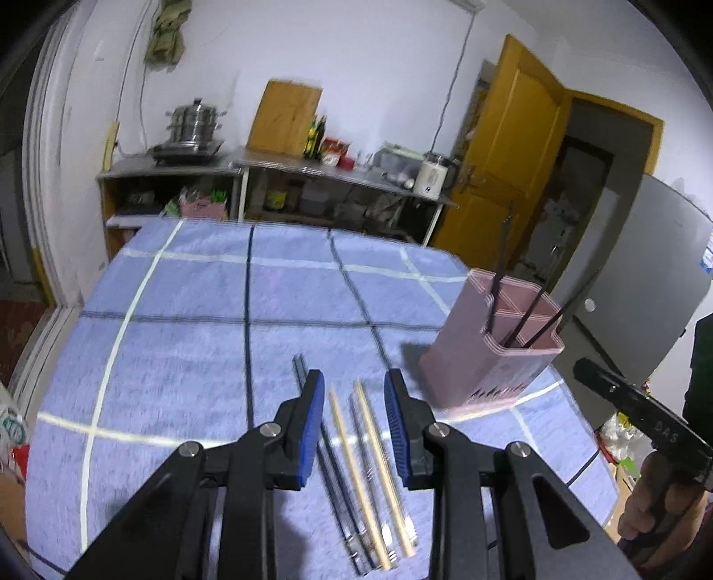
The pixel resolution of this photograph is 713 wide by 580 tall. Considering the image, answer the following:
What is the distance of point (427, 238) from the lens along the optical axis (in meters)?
1.477

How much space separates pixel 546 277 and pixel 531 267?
0.270 meters

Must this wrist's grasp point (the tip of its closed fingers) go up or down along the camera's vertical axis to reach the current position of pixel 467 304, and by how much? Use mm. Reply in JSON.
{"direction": "up", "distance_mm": 37}

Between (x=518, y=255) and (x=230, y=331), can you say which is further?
(x=518, y=255)

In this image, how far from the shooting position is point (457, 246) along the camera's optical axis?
1670 mm

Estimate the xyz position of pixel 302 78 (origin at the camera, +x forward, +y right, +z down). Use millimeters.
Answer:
(1109, -278, -1258)

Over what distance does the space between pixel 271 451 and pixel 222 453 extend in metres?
0.016

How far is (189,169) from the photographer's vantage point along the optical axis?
2.853ft

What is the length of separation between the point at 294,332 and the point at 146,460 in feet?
0.738

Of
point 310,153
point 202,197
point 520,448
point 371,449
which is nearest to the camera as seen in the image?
point 520,448

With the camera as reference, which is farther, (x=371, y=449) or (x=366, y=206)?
(x=366, y=206)

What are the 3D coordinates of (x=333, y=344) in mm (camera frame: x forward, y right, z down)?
(331, -23, 46)

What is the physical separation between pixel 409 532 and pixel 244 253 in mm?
453

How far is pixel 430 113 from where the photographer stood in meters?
1.389

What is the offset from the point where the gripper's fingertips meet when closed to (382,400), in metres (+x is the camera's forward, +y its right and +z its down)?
(0.152, 0.032, 0.067)

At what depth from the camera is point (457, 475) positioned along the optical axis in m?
0.057

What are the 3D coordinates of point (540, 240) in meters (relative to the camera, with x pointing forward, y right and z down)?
(3.056, 2.590, -0.907)

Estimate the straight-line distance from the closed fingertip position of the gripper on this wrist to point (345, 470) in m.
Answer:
0.136

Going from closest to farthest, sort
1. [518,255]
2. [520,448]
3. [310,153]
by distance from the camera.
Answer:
[520,448] → [310,153] → [518,255]

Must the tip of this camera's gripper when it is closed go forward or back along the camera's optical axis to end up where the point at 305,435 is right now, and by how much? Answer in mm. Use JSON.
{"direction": "back", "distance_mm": 54}

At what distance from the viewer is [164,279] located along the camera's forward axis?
327mm

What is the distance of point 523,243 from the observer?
2940 mm

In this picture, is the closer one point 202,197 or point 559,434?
point 559,434

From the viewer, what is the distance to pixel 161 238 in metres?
0.403

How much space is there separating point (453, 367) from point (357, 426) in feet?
0.404

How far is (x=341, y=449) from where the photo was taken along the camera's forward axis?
0.227m

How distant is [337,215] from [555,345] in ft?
4.766
